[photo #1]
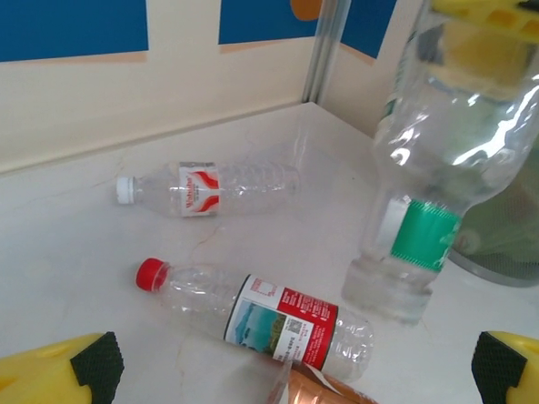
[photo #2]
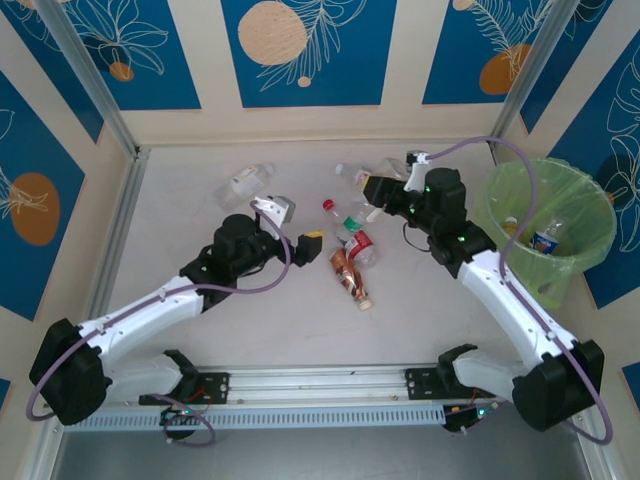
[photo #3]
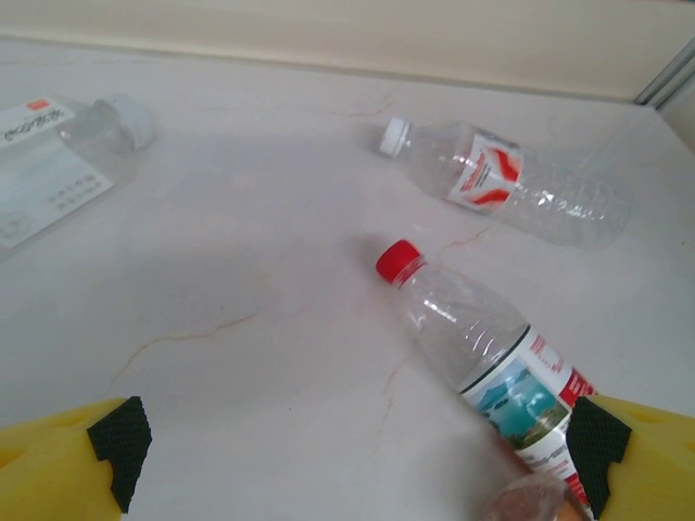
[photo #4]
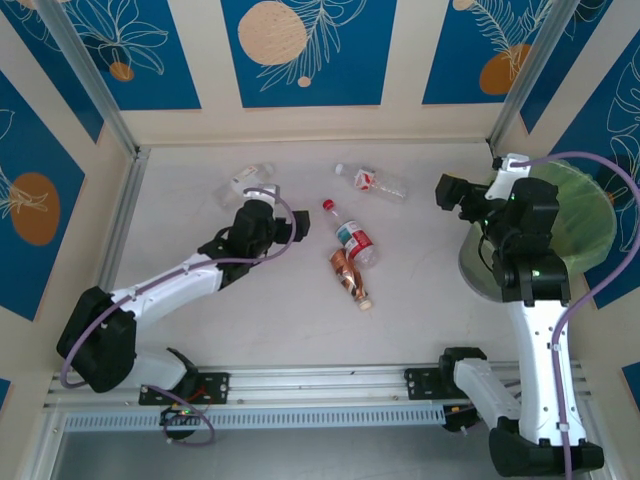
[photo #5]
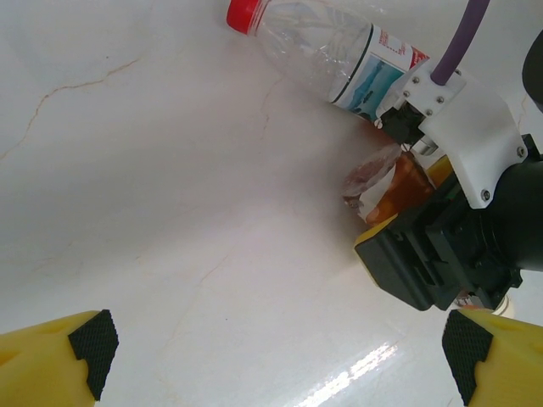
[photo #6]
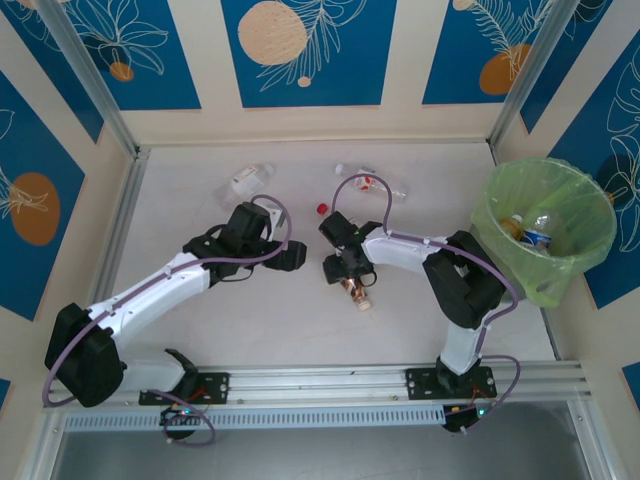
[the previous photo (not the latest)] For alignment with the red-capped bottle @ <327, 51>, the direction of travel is right.
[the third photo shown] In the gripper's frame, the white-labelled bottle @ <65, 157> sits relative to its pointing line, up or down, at 4 mm up.
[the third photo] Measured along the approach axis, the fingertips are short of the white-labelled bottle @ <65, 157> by 248 mm.
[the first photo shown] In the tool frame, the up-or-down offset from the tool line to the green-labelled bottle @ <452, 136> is 38 mm up.
